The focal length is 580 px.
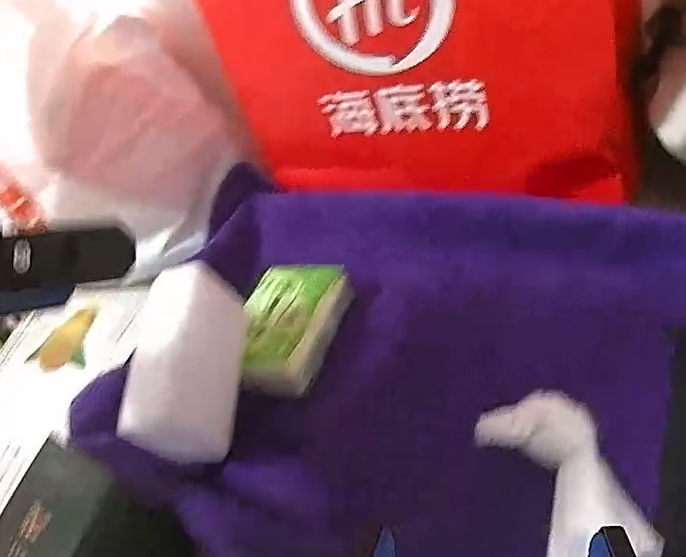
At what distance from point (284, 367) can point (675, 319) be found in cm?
19.3

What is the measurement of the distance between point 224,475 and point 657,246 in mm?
238

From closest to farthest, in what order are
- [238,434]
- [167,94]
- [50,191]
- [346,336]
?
[238,434]
[346,336]
[50,191]
[167,94]

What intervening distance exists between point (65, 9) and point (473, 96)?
257 mm

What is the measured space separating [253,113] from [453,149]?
0.133 meters

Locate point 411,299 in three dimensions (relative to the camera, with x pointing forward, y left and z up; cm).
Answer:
(31.9, -3.7, -1.1)

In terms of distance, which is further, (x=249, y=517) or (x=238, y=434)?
(x=238, y=434)

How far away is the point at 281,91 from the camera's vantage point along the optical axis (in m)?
0.335

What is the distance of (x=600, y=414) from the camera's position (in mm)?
228

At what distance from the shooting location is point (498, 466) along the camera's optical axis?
8.93 inches

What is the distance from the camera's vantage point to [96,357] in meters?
0.396

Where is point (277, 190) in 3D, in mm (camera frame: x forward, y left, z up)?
(398, 46, 61)

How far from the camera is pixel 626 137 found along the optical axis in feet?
0.888

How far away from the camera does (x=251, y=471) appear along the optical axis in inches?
10.03

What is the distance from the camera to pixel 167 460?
0.847 feet

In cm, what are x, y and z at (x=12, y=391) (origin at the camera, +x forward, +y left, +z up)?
(41.7, 27.6, -7.4)

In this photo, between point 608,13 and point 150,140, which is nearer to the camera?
point 608,13

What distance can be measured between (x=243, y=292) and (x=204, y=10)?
0.584 ft

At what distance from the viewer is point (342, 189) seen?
0.367 metres

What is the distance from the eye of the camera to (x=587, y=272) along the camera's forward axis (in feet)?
0.936

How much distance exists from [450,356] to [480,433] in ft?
0.200

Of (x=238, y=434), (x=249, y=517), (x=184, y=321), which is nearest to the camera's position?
(x=249, y=517)

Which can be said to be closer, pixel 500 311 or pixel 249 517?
pixel 249 517
